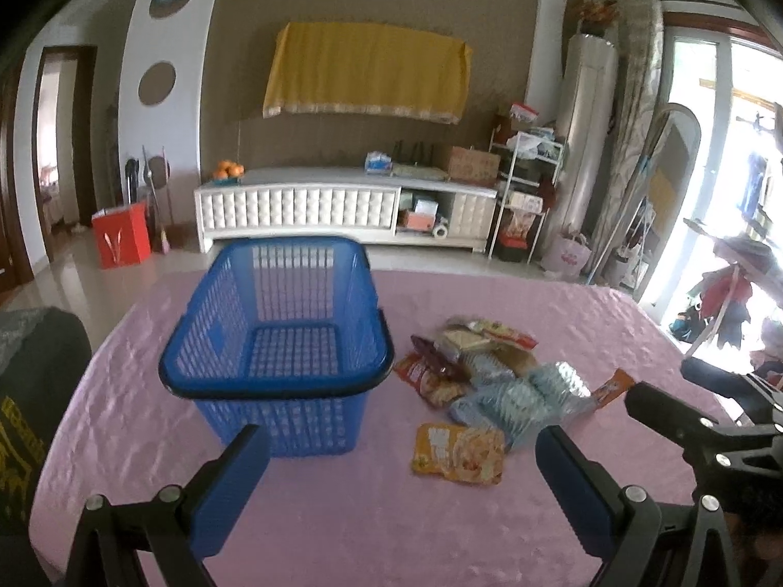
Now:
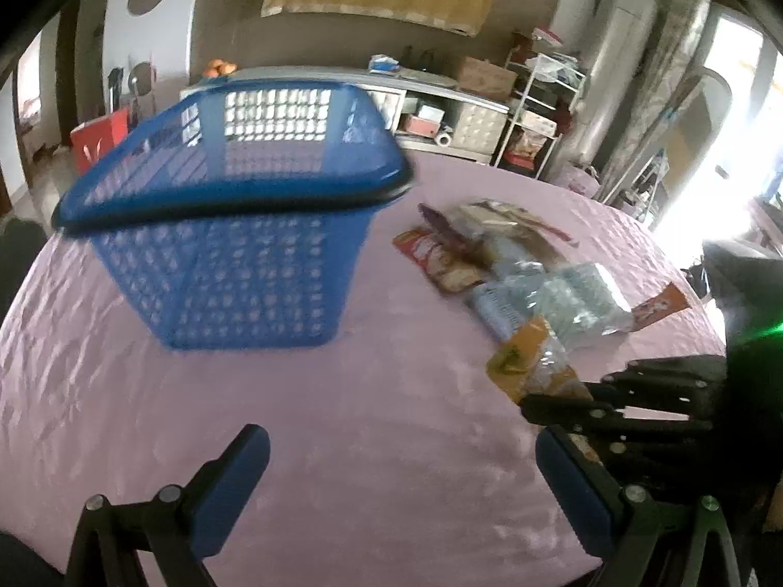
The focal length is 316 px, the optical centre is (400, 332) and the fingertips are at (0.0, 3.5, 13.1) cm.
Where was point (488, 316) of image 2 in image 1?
[463, 424]
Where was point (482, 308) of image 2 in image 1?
[458, 418]
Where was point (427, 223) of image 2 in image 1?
[417, 351]
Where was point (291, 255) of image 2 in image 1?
[322, 411]
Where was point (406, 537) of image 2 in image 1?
[406, 574]
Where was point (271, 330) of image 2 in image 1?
[309, 446]
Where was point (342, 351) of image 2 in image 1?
[359, 459]
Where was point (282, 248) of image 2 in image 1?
[317, 409]
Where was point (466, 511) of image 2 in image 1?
[448, 557]
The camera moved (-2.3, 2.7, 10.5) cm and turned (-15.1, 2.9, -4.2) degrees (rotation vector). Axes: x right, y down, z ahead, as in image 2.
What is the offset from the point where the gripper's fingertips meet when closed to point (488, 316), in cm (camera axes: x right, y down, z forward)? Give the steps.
Match in image 1: (463, 424)
Lens distortion: small
Corrected for the turn = (463, 424) rotated by (15.1, -2.9, 4.2) degrees = (441, 341)
Shift in x = 441 − 488 = -47 px
Pixels from centre = 441 − 400 = 41 px
Depth = (focal length × move right − pixels from centre × move ahead) ÷ shift = (316 × (-2.3) − 41 × 10.5) ÷ (-47) = (-726.8 − 430.5) ÷ (-47) = -1157.3 ÷ (-47) = 24.6 cm
Right of the camera ≈ 7.1 cm
Down from the camera ≈ -1.3 cm
Offset = (right, down, depth) − fingertips = (7.1, -1.3, 24.6) − (0.0, 3.5, 13.1) = (7.1, -4.8, 11.5) cm
Between the fingers? no
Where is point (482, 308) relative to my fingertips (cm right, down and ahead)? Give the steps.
Match in image 1: (458, 418)
Lens distortion: small
Corrected for the turn = (458, 418) rotated by (15.1, -2.9, 4.2) degrees = (437, 336)
Shift in x = 437 − 482 = -45 px
Pixels from centre = 437 − 400 = 37 px
Depth = (focal length × move right − pixels from centre × move ahead) ÷ shift = (316 × (-2.3) − 37 × 10.5) ÷ (-45) = (-726.8 − 388.5) ÷ (-45) = -1115.3 ÷ (-45) = 24.8 cm
Right of the camera = (x − centre x) × depth ÷ focal length = (482 − 400) × 24.8 ÷ 316 = 6.4 cm
Down from the camera = (y − centre y) × depth ÷ focal length = (308 − 332) × 24.8 ÷ 316 = -1.9 cm
Offset = (right, down, depth) − fingertips = (6.4, -1.9, 24.8) − (0.0, 3.5, 13.1) = (6.4, -5.4, 11.7) cm
Between the fingers? no
